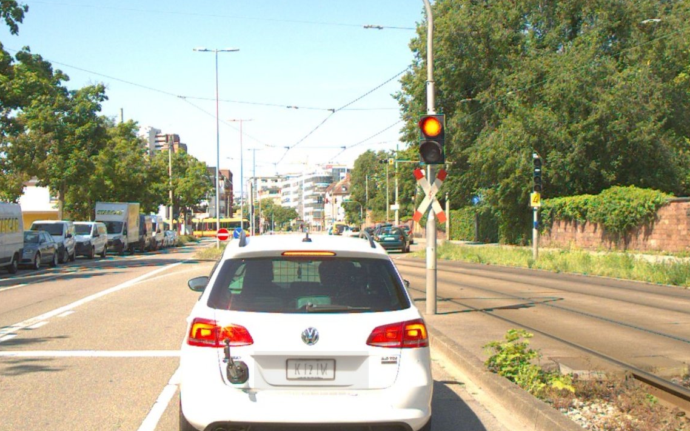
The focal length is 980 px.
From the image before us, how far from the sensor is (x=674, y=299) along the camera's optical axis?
18057 millimetres

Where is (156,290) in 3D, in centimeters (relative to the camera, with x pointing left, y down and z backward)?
(451, 171, -2322)

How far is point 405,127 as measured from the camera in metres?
62.5

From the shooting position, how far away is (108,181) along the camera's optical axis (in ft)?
213

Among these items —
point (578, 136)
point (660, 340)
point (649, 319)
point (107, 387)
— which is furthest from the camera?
point (578, 136)

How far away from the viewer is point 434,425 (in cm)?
692

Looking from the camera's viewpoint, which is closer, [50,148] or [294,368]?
[294,368]

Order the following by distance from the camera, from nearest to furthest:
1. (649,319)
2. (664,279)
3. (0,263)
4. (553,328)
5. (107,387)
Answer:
(107,387), (553,328), (649,319), (664,279), (0,263)

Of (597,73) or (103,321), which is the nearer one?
(103,321)

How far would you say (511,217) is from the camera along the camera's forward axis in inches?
2229

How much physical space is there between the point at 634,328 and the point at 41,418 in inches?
328

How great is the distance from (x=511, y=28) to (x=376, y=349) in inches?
2256

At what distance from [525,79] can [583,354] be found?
46.1m

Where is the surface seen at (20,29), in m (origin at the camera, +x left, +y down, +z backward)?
(12.35, -6.75, -36.78)

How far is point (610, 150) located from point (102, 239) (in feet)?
92.1

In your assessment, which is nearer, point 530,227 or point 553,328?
point 553,328

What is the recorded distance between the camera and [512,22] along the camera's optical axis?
57361 mm

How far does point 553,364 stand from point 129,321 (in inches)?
318

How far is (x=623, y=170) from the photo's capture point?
56228mm

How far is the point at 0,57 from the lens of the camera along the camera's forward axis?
3335cm

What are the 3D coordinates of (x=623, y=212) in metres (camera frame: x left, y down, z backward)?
(-11.41, -0.12, -40.81)

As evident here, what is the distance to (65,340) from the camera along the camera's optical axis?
42.6 feet

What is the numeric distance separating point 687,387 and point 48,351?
7383 millimetres
